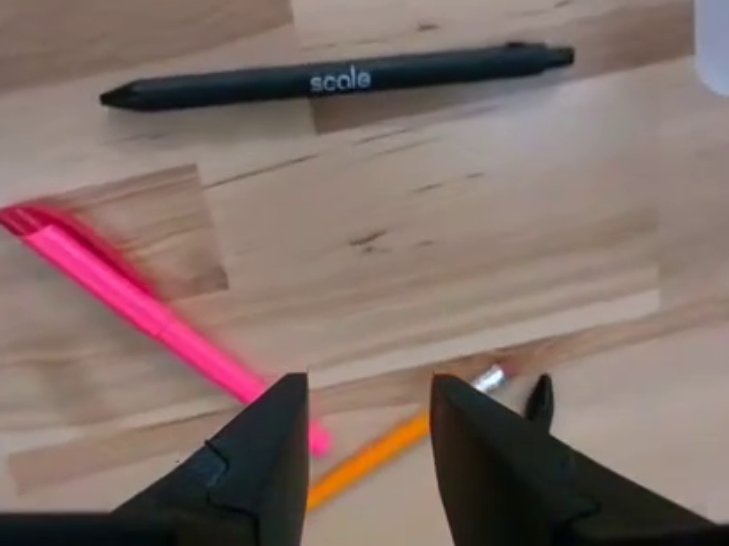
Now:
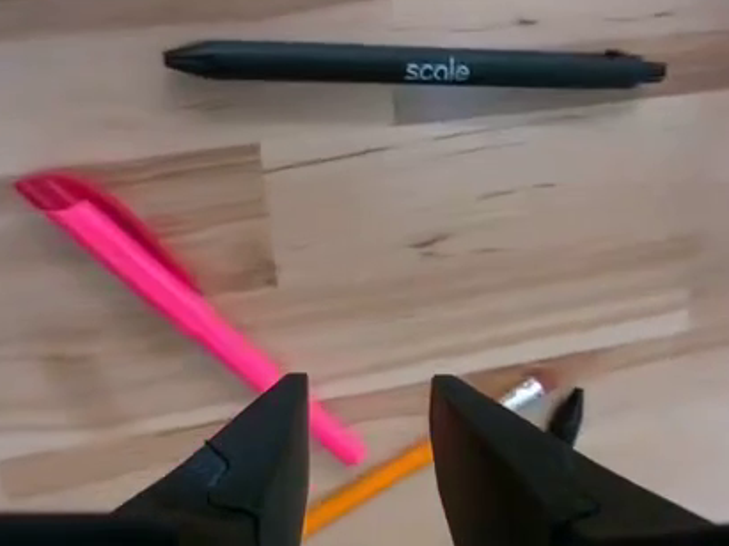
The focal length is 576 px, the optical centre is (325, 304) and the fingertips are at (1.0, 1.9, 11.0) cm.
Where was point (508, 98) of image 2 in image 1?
[421, 98]
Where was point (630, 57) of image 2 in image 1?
[534, 46]
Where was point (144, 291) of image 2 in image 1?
[108, 301]
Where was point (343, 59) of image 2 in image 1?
[254, 82]
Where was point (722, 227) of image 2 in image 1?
[679, 202]
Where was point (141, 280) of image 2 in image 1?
[103, 291]
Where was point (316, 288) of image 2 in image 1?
[266, 288]
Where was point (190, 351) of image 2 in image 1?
[157, 352]
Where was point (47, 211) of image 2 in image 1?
[21, 237]
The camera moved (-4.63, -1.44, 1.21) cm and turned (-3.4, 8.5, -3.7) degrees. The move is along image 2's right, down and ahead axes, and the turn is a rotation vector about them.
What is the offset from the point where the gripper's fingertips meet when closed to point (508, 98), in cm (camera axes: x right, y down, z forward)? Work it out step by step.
Match in image 1: (421, 98)
Lens distortion: small
With the camera's turn undone = (421, 98) rotated by (3.4, -8.5, 3.7) degrees = (350, 66)
Shift in x = 350 - 508 = -158 px
Pixels from centre = 350 - 325 = 25 px
Depth = (focal length × move right - pixels from centre × move ahead) / shift = (576 × (-4.63) - 25 × 1.21) / (-158) = (-2666.88 - 30.25) / (-158) = -2697.13 / (-158) = 17.1 cm
Right of the camera = (x - centre x) × depth / focal length = (508 - 325) × 17.1 / 576 = 5.4 cm
Down from the camera = (y - centre y) × depth / focal length = (98 - 304) × 17.1 / 576 = -6.1 cm
Offset = (right, down, depth) - fingertips = (5.4, -6.1, 17.1) - (1.0, 1.9, 11.0) = (4.4, -8.0, 6.1) cm
Between the fingers? no
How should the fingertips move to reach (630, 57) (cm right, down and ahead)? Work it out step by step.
Match in image 1: (534, 46)
Lens distortion: small
With the camera's turn undone = (534, 46) rotated by (3.4, -8.5, 3.7) degrees = (463, 27)
Shift in x = 463 - 630 = -167 px
Pixels from centre = 463 - 325 = 138 px
Depth = (focal length × move right - pixels from centre × move ahead) / shift = (576 × (-4.63) - 138 × 1.21) / (-167) = (-2666.88 - 166.98) / (-167) = -2833.86 / (-167) = 17.0 cm
Right of the camera = (x - centre x) × depth / focal length = (630 - 325) × 17.0 / 576 = 9.0 cm
Down from the camera = (y - centre y) × depth / focal length = (57 - 304) × 17.0 / 576 = -7.3 cm
Offset = (right, down, depth) - fingertips = (9.0, -7.3, 17.0) - (1.0, 1.9, 11.0) = (8.0, -9.2, 6.0) cm
Between the fingers? no
